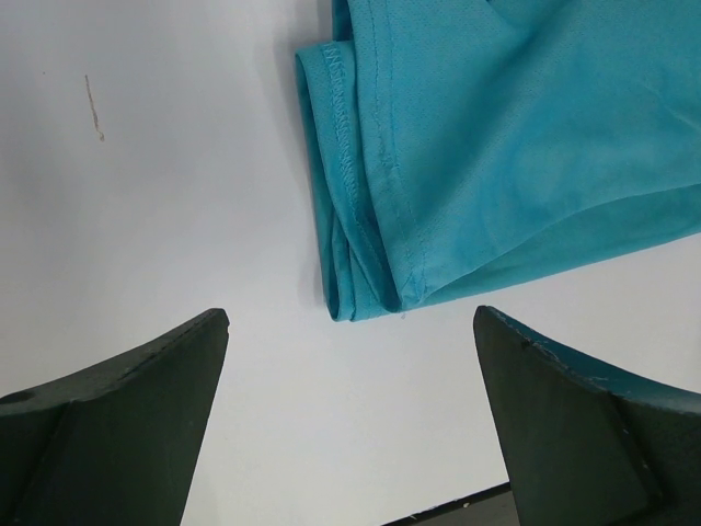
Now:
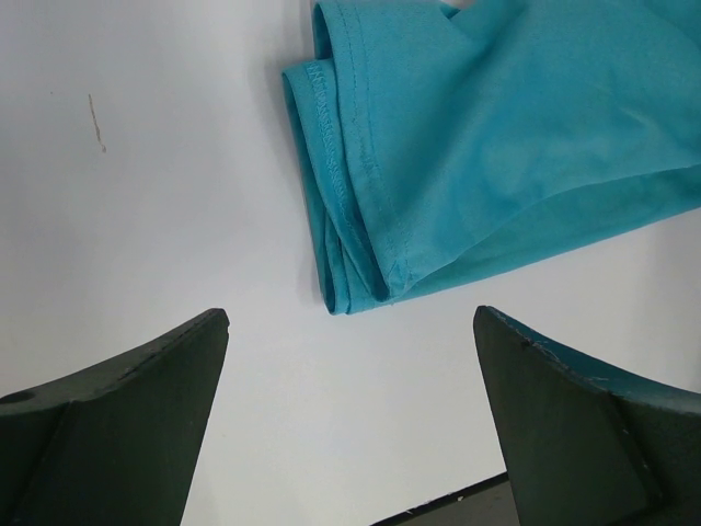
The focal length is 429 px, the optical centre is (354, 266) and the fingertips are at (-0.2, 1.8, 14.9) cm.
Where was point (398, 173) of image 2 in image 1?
[420, 175]
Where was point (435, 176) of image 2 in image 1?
[461, 182]
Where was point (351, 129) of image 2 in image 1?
[369, 123]
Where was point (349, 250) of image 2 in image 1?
[358, 253]
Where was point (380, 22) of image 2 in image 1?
[409, 2]
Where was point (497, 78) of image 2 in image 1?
[538, 73]
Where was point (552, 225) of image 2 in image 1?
[578, 235]
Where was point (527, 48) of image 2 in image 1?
[574, 41]
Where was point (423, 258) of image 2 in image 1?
[440, 270]
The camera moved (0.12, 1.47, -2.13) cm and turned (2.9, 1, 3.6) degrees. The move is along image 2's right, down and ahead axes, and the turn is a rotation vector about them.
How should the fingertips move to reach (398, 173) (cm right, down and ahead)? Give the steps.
Same point in image 1: (420, 175)
Lens distortion: small
Without the rotation = (420, 175) rotated by (-2.9, -1, -3.6) degrees = (407, 194)
Shift in y = 194 − 173 = 21 px
Pixels from centre = 194 − 266 = -72 px
Depth = (focal length × move down − pixels from centre × move ahead) / shift = (429 × 1.47 − (-72) × (-2.13)) / 21 = (630.63 − 153.36) / 21 = 477.27 / 21 = 22.7 cm
Right of the camera = (x − centre x) × depth / focal length = (398 − 354) × 22.7 / 429 = 2.3 cm
Down from the camera = (y − centre y) × depth / focal length = (173 − 266) × 22.7 / 429 = -4.9 cm
From the fingertips = (right, down, depth) − fingertips = (2.3, -4.9, 22.7) − (-0.2, 1.8, 14.9) = (2.5, -6.7, 7.8) cm
Would closing now pinch that exact spot? no
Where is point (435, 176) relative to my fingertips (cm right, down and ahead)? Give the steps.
Same point in image 1: (461, 182)
Lens distortion: small
Without the rotation = (461, 182) rotated by (-2.9, -1, -3.6) degrees = (447, 198)
Shift in y = 198 − 176 = 22 px
Pixels from centre = 198 − 266 = -68 px
Depth = (focal length × move down − pixels from centre × move ahead) / shift = (429 × 1.47 − (-68) × (-2.13)) / 22 = (630.63 − 144.84) / 22 = 485.79 / 22 = 22.1 cm
Right of the camera = (x − centre x) × depth / focal length = (435 − 354) × 22.1 / 429 = 4.2 cm
Down from the camera = (y − centre y) × depth / focal length = (176 − 266) × 22.1 / 429 = -4.6 cm
From the fingertips = (right, down, depth) − fingertips = (4.2, -4.6, 22.1) − (-0.2, 1.8, 14.9) = (4.4, -6.4, 7.2) cm
Would closing now pinch that exact spot? no
